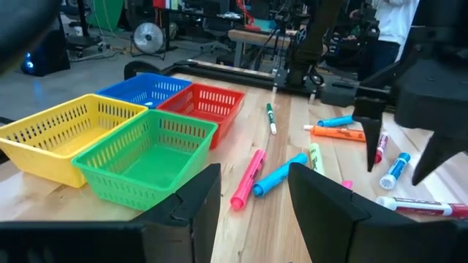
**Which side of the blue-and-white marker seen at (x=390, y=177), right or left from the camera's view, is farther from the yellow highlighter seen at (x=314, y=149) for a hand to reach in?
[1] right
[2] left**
[1] right

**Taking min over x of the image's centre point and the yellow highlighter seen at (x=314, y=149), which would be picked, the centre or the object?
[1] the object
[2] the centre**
[2] the centre

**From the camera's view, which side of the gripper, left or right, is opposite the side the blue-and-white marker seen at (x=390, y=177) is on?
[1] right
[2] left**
[2] left

